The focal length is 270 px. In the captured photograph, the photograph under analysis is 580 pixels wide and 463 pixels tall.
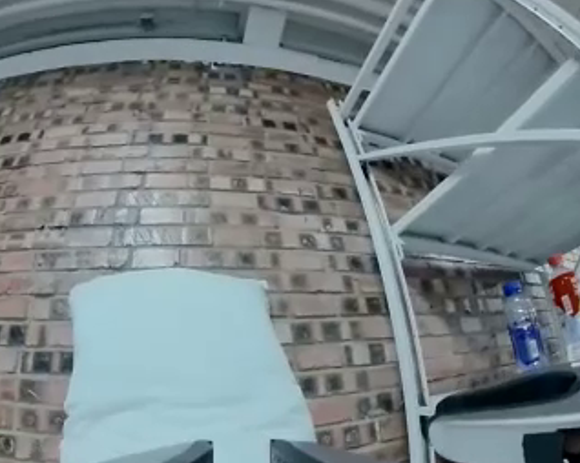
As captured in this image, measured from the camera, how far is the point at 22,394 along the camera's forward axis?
1.046 feet

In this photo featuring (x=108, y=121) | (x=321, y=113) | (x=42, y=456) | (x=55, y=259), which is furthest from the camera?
(x=321, y=113)

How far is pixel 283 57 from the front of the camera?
133.3 cm

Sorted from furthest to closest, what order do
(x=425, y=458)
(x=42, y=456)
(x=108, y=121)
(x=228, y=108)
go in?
(x=228, y=108) → (x=108, y=121) → (x=425, y=458) → (x=42, y=456)

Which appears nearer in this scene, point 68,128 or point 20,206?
point 20,206

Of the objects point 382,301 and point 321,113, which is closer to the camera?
point 382,301

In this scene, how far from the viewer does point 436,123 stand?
0.970m

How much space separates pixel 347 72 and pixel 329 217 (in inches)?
40.80

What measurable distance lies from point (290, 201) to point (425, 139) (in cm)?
61.9

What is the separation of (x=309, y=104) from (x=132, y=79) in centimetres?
69.1

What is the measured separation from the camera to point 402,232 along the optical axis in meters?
0.719

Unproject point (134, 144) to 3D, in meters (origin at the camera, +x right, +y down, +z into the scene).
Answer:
(-0.450, -0.282, 0.758)

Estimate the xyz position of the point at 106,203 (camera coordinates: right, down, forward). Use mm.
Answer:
(-459, -95, 623)

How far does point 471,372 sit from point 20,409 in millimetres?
1152

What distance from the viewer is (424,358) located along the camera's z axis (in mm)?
659

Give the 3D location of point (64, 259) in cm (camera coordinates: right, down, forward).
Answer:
(-51.3, 3.8, 50.7)

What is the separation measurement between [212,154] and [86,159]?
0.371 m

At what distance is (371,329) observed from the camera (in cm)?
65.1

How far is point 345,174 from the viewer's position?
0.943m

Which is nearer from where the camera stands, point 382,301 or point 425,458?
point 425,458

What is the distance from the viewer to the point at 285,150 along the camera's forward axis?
91.7cm

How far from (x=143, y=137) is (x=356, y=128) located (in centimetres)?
67.0

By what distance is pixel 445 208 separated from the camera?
0.656 meters
